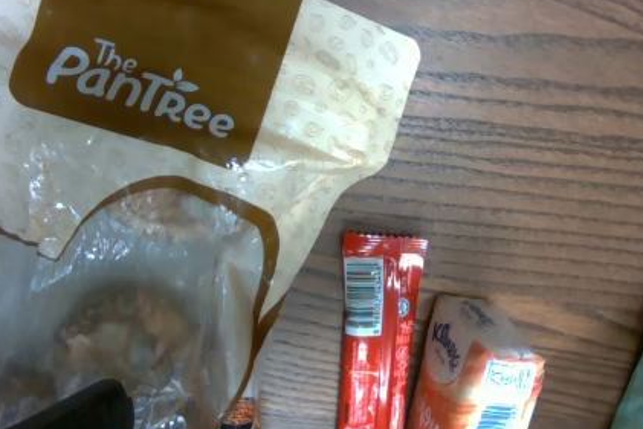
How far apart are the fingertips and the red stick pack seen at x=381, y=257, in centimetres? Approximately 10.3 cm
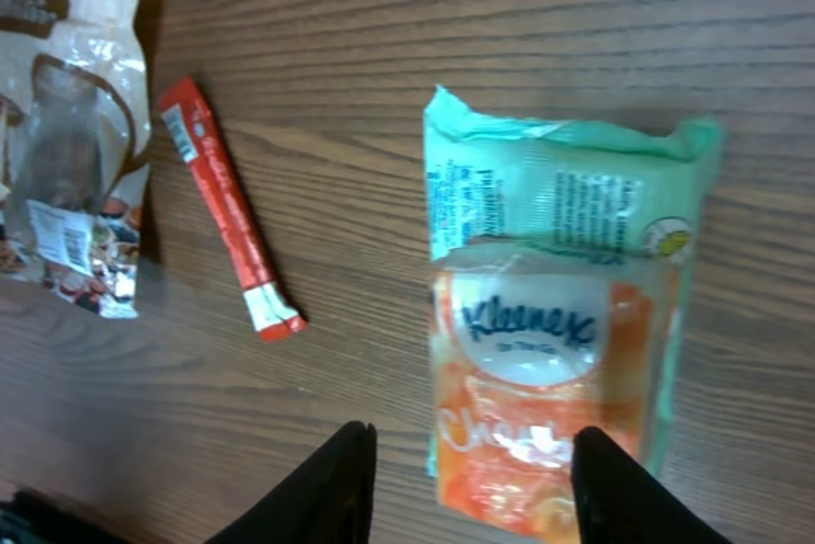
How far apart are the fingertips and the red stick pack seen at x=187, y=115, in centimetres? Approximately 27.5 cm
